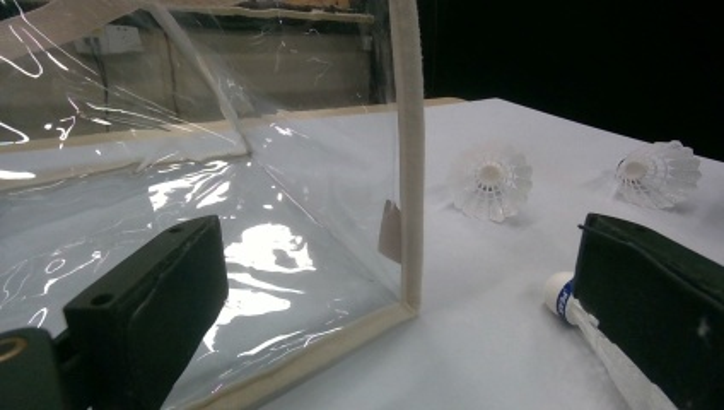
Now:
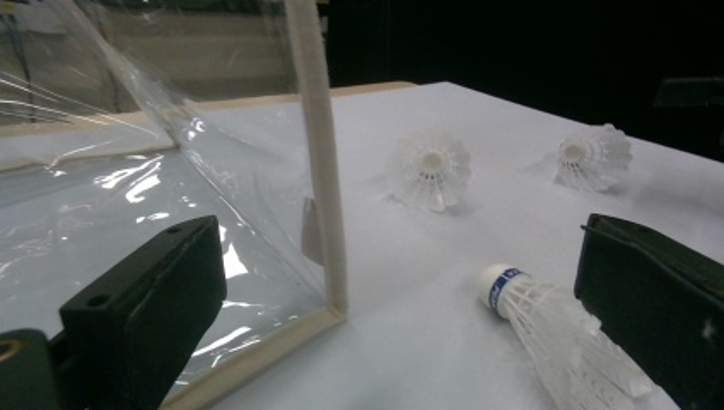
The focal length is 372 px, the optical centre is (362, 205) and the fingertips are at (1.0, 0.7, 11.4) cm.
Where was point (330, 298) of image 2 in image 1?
[404, 294]
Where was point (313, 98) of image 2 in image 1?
[408, 108]
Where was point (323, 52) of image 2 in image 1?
[421, 68]
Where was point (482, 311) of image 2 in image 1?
[548, 317]
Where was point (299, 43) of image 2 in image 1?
[400, 60]
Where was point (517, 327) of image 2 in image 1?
[588, 332]
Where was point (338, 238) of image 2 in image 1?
[418, 237]
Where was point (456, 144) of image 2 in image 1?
[518, 157]
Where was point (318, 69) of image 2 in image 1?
[415, 83]
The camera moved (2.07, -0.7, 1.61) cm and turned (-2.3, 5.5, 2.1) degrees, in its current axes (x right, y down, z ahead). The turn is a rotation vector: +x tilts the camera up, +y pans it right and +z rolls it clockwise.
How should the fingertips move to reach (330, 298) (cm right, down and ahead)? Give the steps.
In image 1: (404, 294)
Lens distortion: small
With the camera's turn undone = (404, 294) rotated by (2.3, -5.5, -2.1) degrees = (371, 277)
Shift in x = 371 - 330 = 41 px
Pixels from centre = 371 - 362 = 9 px
Depth = (focal length · move right - pixels from centre · move ahead) / shift = (372 · 2.07 - 9 · 1.61) / 41 = (770.04 - 14.49) / 41 = 755.55 / 41 = 18.4 cm
Right of the camera = (x - centre x) · depth / focal length = (330 - 362) · 18.4 / 372 = -1.6 cm
Down from the camera = (y - centre y) · depth / focal length = (298 - 205) · 18.4 / 372 = 4.6 cm
Offset = (right, down, depth) - fingertips = (-1.6, 4.6, 18.4) - (1.0, 0.7, 11.4) = (-2.6, 3.9, 7.0) cm
Between the fingers? no
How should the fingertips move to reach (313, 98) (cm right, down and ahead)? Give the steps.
In image 1: (408, 108)
Lens distortion: small
With the camera's turn undone = (408, 108) rotated by (2.3, -5.5, -2.1) degrees = (369, 92)
Shift in x = 369 - 313 = 56 px
Pixels from centre = 369 - 362 = 7 px
Depth = (focal length · move right - pixels from centre · move ahead) / shift = (372 · 2.07 - 7 · 1.61) / 56 = (770.04 - 11.27) / 56 = 758.77 / 56 = 13.5 cm
Right of the camera = (x - centre x) · depth / focal length = (313 - 362) · 13.5 / 372 = -1.8 cm
Down from the camera = (y - centre y) · depth / focal length = (98 - 205) · 13.5 / 372 = -3.9 cm
Offset = (right, down, depth) - fingertips = (-1.8, -3.9, 13.5) - (1.0, 0.7, 11.4) = (-2.8, -4.6, 2.1) cm
Between the fingers? no
